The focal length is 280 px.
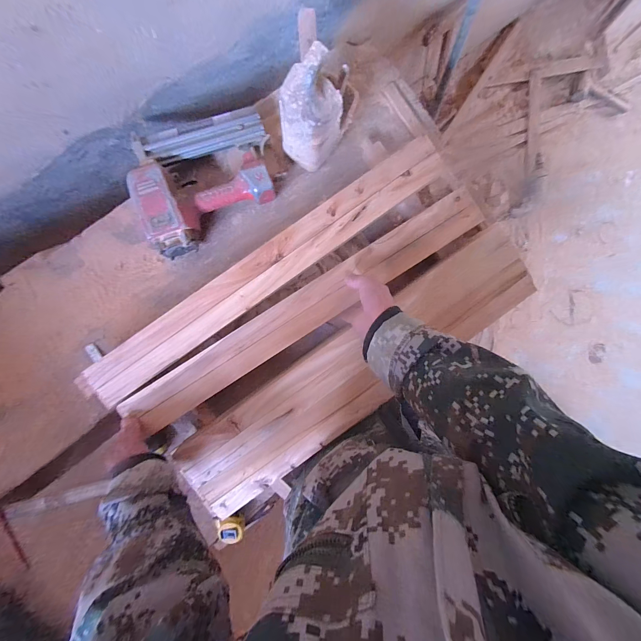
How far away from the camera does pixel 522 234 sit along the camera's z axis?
139.4 cm

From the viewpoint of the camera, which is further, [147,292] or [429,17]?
[429,17]

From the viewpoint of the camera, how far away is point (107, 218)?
22.30 inches

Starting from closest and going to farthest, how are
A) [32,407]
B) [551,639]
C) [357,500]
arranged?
[551,639] → [357,500] → [32,407]

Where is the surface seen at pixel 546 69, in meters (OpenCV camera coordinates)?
(1.055, -1.175, 1.309)

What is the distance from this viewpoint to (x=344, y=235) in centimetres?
52.5

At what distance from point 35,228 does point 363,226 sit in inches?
30.71

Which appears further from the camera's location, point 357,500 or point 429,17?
point 429,17

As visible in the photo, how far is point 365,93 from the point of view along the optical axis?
23.18 inches

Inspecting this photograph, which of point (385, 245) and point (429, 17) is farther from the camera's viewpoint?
point (429, 17)

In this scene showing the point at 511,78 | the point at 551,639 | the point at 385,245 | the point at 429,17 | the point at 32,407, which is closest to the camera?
the point at 551,639

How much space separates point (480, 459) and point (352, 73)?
2.385 feet

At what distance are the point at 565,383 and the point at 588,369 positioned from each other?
0.171 meters

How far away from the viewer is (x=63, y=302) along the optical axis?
57.1cm

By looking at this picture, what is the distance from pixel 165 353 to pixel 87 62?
46.6cm

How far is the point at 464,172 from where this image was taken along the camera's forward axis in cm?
135.3

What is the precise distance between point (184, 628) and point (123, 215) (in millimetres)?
642

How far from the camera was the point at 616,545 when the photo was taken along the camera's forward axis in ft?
0.582

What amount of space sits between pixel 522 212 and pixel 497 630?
1.654 metres

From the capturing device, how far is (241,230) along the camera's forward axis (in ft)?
1.917

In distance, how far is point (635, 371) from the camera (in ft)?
4.695

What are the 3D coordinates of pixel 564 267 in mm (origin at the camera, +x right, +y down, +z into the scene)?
(1253, -269, 1435)

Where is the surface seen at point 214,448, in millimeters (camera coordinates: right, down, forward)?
(-195, 236, 517)
